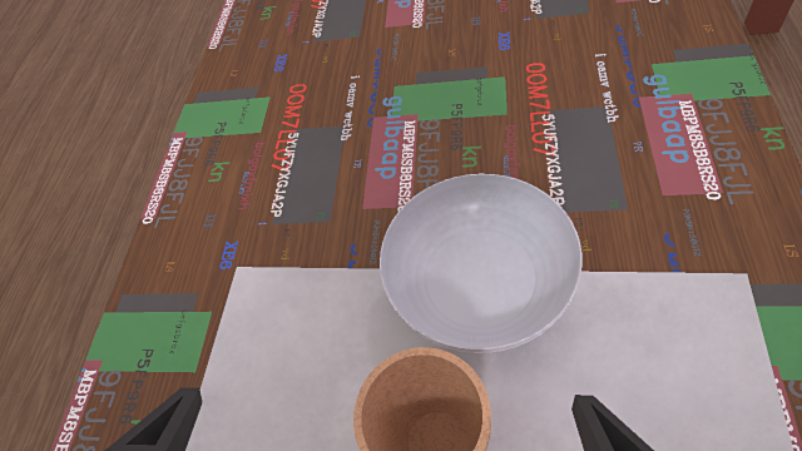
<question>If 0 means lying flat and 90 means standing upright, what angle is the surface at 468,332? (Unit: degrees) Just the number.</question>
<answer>32</answer>
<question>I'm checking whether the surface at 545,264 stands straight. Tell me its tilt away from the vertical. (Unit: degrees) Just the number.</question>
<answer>57</answer>
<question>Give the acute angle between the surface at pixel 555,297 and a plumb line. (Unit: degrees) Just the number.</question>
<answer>46</answer>
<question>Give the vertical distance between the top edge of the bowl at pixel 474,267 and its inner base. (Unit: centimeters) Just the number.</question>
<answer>4</answer>
